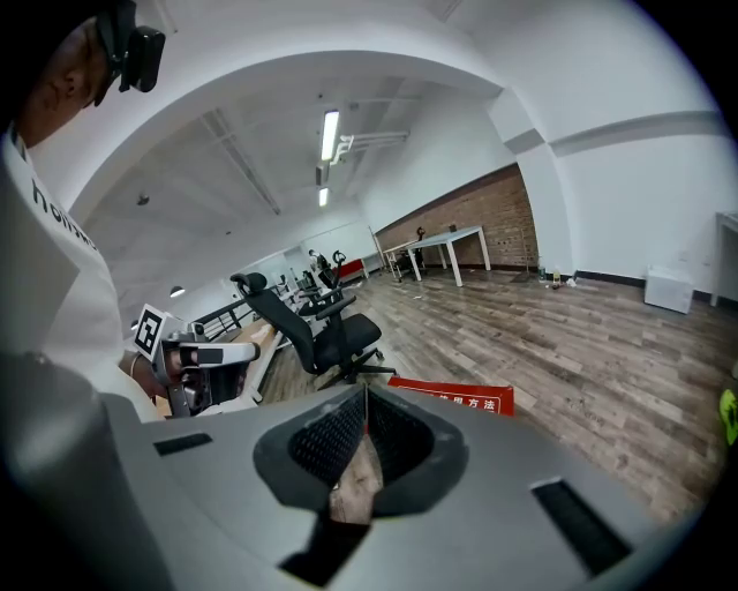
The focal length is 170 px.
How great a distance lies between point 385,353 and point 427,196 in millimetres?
3086

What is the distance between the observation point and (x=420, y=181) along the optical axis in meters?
3.00

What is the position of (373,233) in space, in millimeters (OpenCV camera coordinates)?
(177, -2391, 6132)

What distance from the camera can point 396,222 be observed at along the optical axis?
15.333ft

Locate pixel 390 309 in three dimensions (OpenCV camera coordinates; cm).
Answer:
(33.5, 16.4, 261.8)

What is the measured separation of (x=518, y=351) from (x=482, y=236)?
210.7cm

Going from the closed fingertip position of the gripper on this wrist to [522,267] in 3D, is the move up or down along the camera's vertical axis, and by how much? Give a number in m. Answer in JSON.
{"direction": "up", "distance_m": 0.504}

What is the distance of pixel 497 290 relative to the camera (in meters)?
1.85

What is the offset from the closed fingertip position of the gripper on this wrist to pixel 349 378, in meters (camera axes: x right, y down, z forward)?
(-0.131, 0.544, 1.143)

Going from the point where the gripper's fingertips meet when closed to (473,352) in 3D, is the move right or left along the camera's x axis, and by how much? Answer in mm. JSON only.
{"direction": "right", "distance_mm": 803}

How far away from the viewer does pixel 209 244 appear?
4499 millimetres

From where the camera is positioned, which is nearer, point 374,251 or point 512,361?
point 512,361

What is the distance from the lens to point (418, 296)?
2733mm

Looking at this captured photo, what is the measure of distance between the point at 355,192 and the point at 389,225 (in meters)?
1.95

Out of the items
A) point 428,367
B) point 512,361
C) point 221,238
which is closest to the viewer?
point 512,361

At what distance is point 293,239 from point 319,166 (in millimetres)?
3052

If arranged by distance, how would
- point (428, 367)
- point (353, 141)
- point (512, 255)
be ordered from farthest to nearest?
point (353, 141), point (512, 255), point (428, 367)

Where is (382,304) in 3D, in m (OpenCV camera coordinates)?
(0.244, 0.088, 3.004)

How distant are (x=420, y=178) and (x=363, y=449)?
13.144ft

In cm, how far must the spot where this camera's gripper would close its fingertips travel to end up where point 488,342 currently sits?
148.0

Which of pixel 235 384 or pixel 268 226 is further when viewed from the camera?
pixel 268 226

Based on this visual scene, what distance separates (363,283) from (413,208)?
2.63 metres

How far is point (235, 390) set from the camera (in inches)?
7.96

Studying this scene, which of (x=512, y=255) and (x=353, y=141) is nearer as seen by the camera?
(x=512, y=255)

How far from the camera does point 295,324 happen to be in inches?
44.33

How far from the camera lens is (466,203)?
95.39 inches

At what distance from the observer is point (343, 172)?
4013mm
